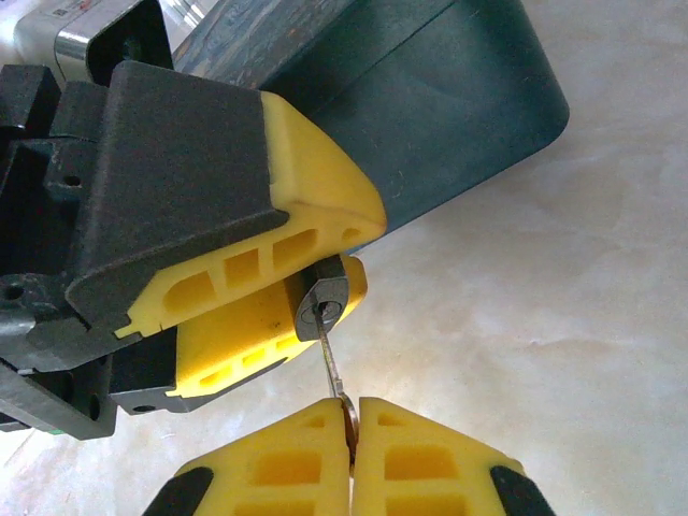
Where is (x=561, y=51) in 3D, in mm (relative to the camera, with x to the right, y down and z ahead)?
(88, -86, 170)

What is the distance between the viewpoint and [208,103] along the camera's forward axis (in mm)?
90

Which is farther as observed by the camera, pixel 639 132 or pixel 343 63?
pixel 639 132

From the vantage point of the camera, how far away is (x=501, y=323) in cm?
13.1

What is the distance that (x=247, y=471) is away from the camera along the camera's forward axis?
6.4 cm

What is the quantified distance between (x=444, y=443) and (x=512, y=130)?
0.312 feet

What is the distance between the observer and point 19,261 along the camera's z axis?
0.08 meters

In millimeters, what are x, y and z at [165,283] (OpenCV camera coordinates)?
(-32, 4, 75)

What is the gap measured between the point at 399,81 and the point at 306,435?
91mm

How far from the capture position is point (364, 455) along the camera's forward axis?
6.7 cm

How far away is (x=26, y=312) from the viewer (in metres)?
0.07

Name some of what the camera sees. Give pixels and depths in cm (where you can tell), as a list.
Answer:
- tiny black-bodied padlock (323, 304): 11.3 cm
- thin grey metal key (333, 371)

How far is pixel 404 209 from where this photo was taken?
0.482 ft

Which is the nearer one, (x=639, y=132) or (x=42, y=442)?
(x=639, y=132)

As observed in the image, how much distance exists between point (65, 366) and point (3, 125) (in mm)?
47

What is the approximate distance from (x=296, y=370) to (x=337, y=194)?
0.330 feet

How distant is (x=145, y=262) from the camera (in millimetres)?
70

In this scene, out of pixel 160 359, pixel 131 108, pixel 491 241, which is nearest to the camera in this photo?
pixel 131 108
